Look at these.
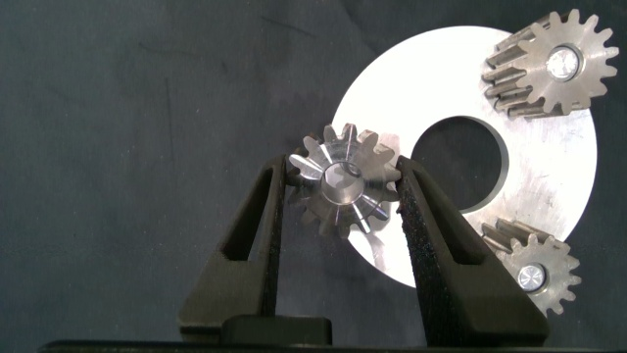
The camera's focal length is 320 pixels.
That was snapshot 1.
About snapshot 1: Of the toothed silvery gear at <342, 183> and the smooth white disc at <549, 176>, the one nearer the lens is the toothed silvery gear.
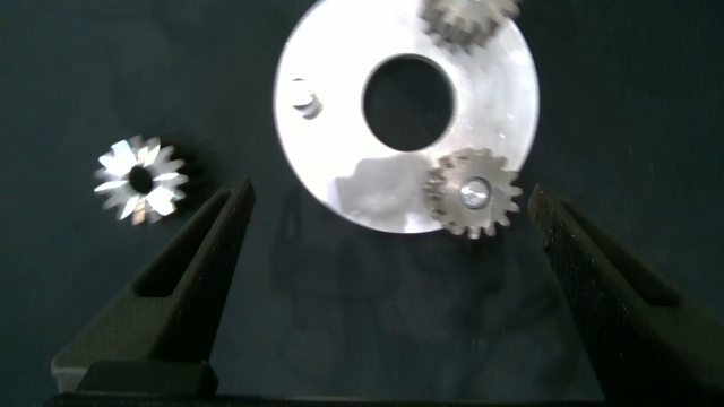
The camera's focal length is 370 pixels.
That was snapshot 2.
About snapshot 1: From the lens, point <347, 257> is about 178 millimetres away.
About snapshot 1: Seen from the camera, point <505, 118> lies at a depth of 159 millimetres.
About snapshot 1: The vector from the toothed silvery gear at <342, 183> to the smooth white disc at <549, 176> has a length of 119 millimetres.
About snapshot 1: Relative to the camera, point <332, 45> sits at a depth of 165 millimetres.
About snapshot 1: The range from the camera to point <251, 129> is 171 millimetres.
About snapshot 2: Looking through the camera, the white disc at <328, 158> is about 193 millimetres away.
